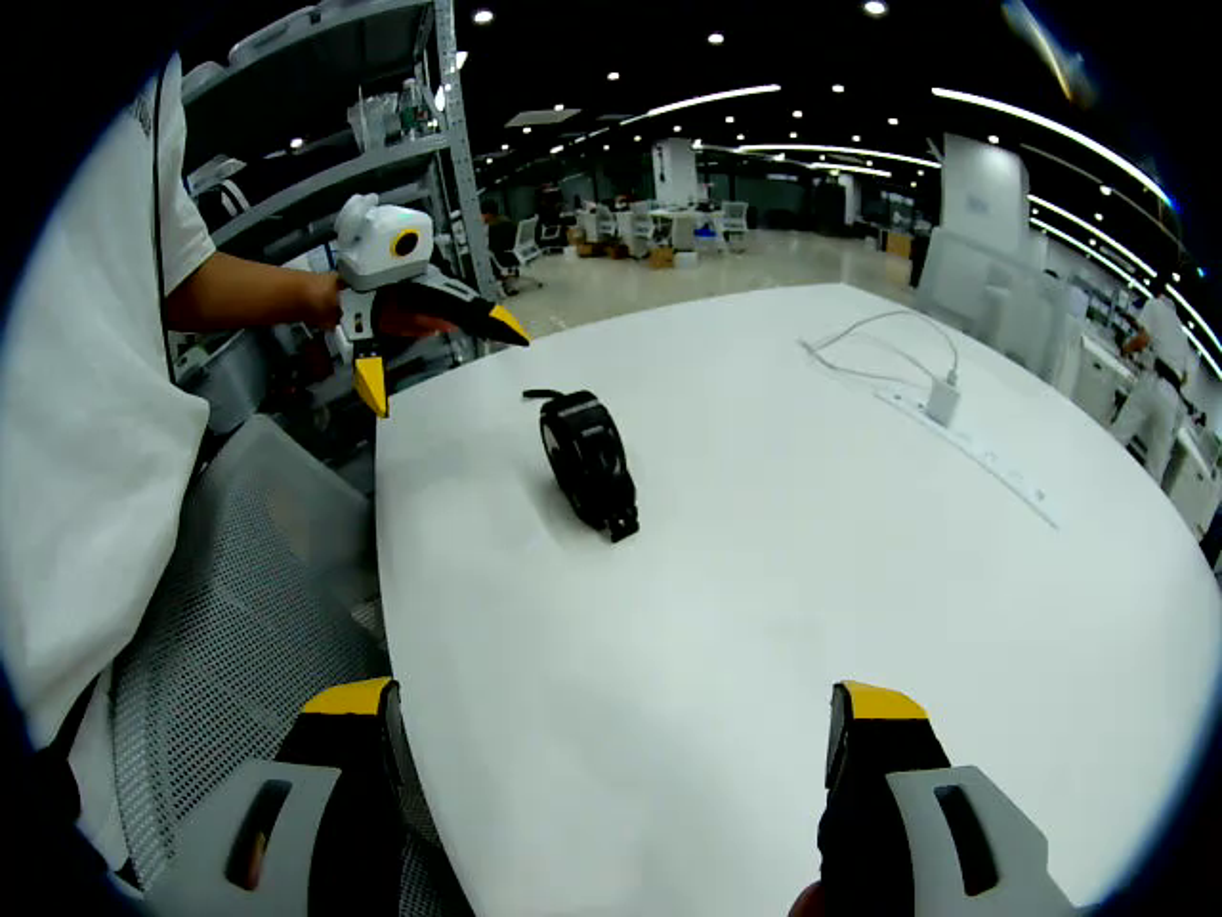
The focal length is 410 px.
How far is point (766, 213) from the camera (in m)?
4.34
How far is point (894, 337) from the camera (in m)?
0.58
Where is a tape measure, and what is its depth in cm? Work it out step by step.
Position in the image: (583, 447)
Opposite edges: (563, 395), (619, 539)
Apparent size = √((619 − 563)² + (539 − 395)²) = 155 px
Real size ≈ 11.2 cm
Depth = focal length × real size ÷ apparent size = 410 × 11.2 ÷ 155 = 29.6 cm
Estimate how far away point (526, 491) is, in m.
0.34
